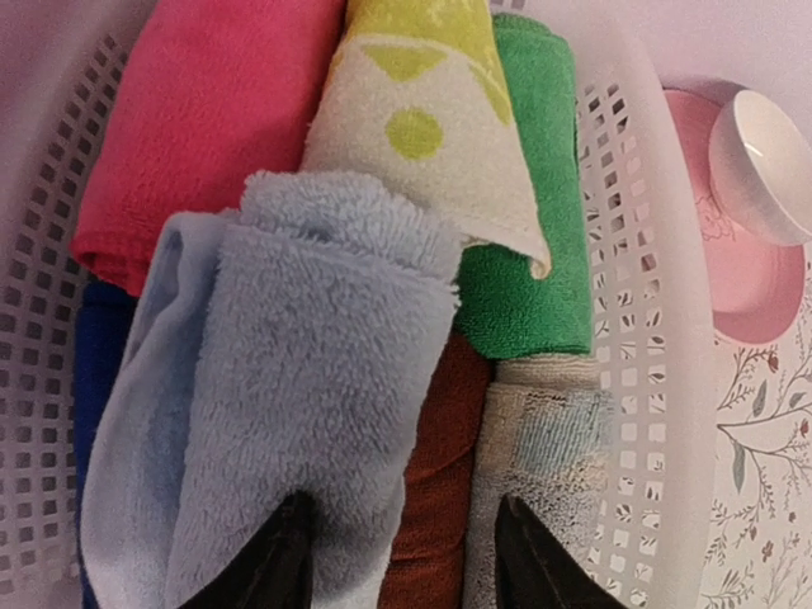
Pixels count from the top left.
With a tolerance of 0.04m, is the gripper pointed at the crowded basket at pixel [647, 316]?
No.
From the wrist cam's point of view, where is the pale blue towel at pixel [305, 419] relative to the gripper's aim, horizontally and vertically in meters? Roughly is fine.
0.02m left and 0.03m up should do it.
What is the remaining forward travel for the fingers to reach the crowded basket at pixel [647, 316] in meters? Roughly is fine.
Approx. 0.06m.
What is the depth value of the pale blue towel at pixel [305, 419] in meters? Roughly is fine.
Roughly 0.08m.
